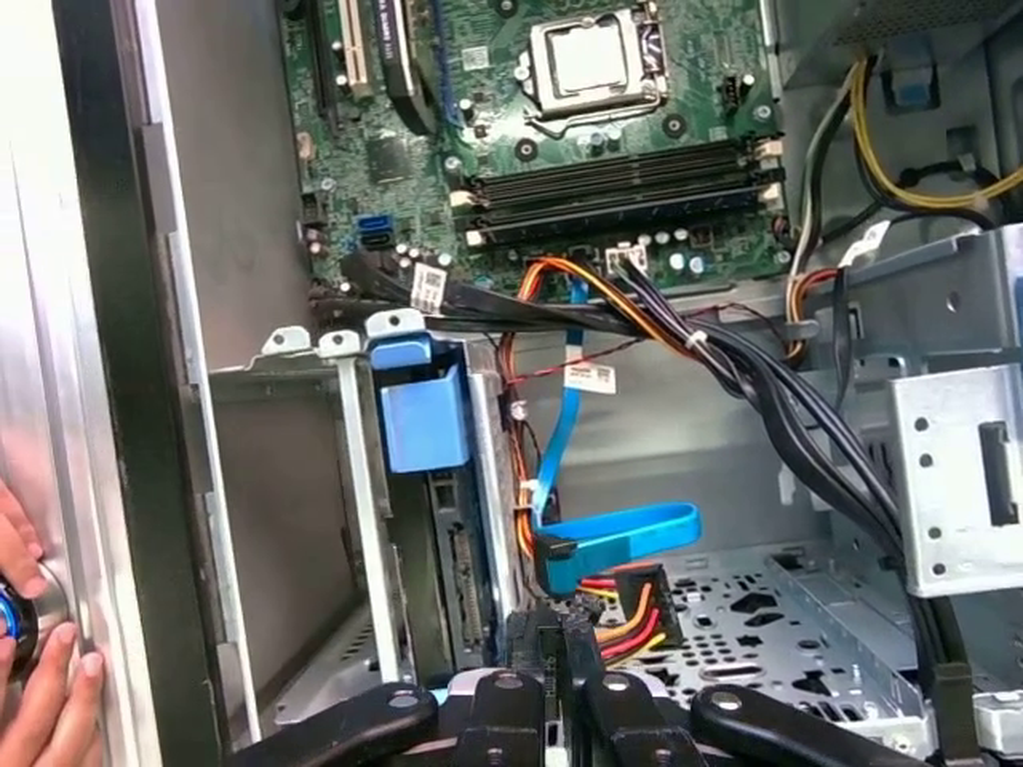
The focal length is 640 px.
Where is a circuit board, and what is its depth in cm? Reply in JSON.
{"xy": [363, 163], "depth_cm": 32.8}
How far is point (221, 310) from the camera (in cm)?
24.0
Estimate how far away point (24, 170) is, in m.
0.364
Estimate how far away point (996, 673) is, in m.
0.191
